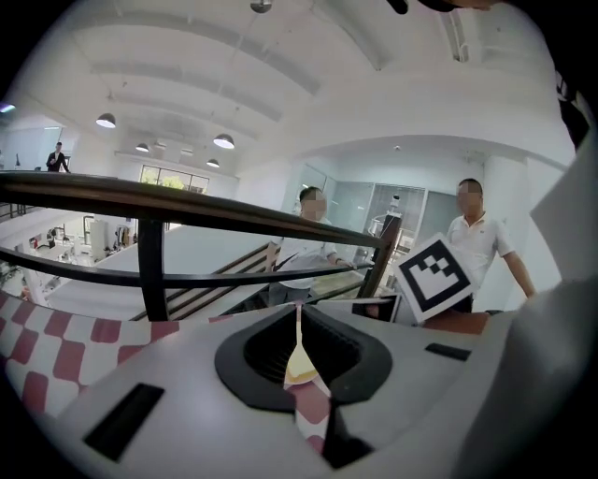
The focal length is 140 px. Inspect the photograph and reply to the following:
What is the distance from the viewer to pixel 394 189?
2.921 m

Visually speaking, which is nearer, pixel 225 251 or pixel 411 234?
pixel 225 251

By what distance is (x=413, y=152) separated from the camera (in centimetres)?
235.6

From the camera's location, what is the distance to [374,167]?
3.181 m

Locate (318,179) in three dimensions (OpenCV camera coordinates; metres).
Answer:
(0.570, -1.690, 3.885)

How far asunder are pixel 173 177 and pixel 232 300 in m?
6.602

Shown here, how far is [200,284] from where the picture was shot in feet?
1.198

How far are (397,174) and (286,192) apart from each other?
2.685 metres

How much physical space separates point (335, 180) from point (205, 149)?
565.8cm

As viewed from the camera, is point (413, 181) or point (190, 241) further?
point (413, 181)

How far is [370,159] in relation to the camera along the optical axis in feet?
10.553

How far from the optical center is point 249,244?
194.4 cm

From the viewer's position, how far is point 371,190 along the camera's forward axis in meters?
3.352

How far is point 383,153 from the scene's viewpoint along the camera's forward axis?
9.608 feet

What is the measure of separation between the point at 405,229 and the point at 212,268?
379.9 cm

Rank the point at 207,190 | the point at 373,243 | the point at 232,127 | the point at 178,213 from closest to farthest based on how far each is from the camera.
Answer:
the point at 178,213
the point at 373,243
the point at 232,127
the point at 207,190

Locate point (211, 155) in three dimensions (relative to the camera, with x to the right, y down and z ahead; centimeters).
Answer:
(-384.3, -362.5, 515.8)
